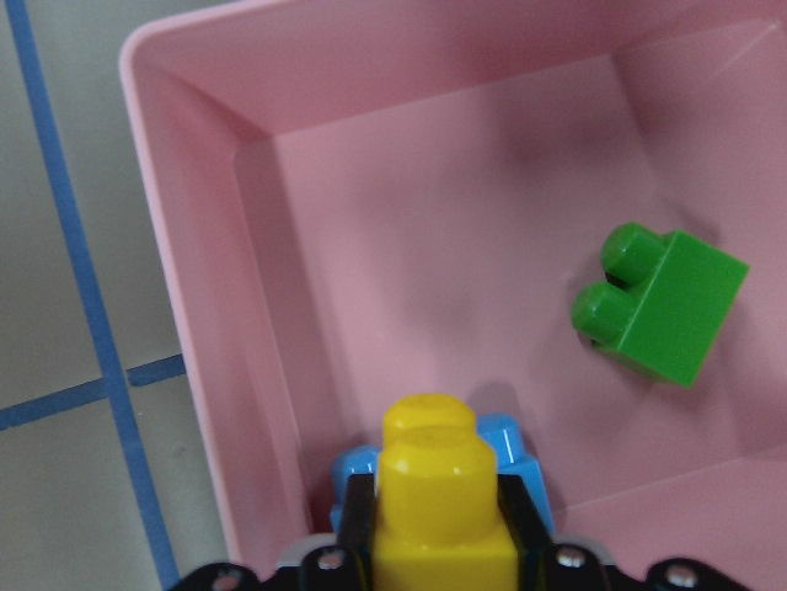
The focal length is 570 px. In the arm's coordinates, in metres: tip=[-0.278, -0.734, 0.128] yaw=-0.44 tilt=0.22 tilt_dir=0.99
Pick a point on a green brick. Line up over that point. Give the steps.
Green brick: pixel (659, 310)
Spot straight below the gripper: (440, 502)
Error right in the picture ≈ 0.109 m
Error up in the picture ≈ 0.059 m
Picture right, in the arm's axes = (cos(yaw), sin(yaw)) = (cos(-0.44), sin(-0.44)) = (0.905, -0.426)
Picture up, in the arm's axes = (-sin(yaw), cos(yaw)) = (0.426, 0.905)
Move = error right × picture right + error up × picture up = 0.109 × (0.905, -0.426) + 0.059 × (0.426, 0.905) = (0.124, 0.007) m
New position = tip + move = (-0.278, -0.734) + (0.124, 0.007) = (-0.154, -0.727) m
Distance to move = √(0.124² + 0.007²) = 0.124 m
Lined up already (within 0.02 m)? 0.124 ≥ 0.02, so no
